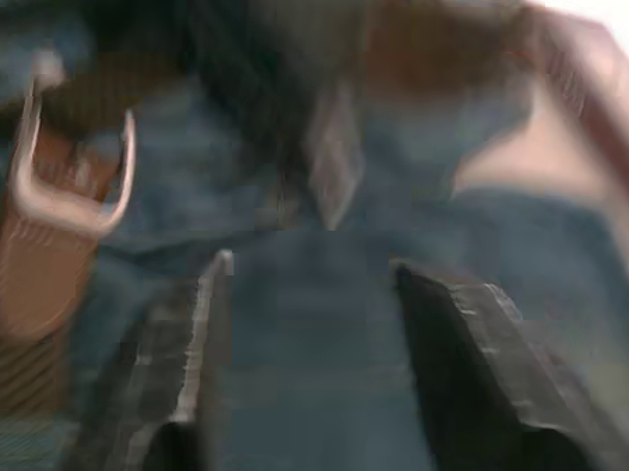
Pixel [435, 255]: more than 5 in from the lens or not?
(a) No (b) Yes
(b)

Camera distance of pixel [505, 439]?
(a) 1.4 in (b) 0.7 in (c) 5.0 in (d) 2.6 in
(d)

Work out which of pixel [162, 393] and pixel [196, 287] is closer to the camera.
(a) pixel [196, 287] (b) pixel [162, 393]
(b)

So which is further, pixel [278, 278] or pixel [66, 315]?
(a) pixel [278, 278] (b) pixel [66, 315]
(a)

